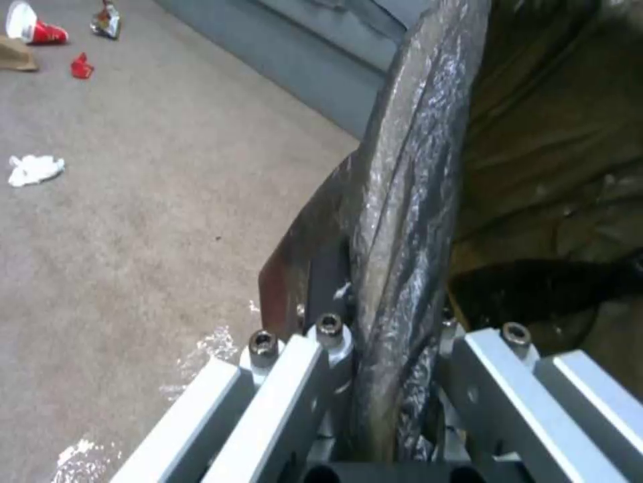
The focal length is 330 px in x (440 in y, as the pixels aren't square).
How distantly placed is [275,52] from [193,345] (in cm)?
84.7

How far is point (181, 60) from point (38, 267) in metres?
0.793

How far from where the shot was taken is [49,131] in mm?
721

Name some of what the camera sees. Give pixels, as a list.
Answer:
- wrinkled dark liner [409,201]

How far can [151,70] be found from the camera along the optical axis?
102.3cm

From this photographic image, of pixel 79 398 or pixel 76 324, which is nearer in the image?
pixel 79 398

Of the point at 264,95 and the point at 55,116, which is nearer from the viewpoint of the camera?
the point at 55,116

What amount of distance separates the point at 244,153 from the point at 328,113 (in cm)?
32.5

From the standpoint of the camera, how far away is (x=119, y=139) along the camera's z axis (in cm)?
75.4

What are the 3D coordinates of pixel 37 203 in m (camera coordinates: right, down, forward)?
(-0.506, -0.058, 0.580)

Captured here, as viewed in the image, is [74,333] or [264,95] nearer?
[74,333]

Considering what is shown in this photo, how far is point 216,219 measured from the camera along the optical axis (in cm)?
65.4

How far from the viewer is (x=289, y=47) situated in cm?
104.0

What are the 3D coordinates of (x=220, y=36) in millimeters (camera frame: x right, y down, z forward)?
(-386, -597, 1241)

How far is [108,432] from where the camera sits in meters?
0.383

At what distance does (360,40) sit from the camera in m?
0.861

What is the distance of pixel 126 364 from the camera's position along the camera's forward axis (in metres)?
0.437

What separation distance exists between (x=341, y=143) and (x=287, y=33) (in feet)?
1.077
